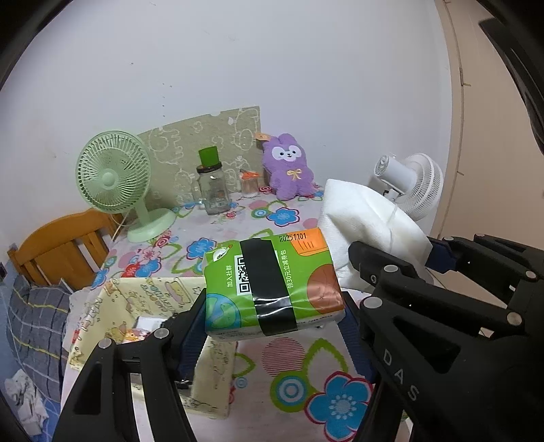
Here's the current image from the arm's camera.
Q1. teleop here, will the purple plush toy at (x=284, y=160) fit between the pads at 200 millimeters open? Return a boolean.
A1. True

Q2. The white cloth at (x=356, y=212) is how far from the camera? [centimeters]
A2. 12.2 centimeters

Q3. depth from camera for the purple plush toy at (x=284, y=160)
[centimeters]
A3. 58.9 centimeters

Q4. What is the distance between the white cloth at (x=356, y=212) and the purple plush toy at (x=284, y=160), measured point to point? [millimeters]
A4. 513 millimeters

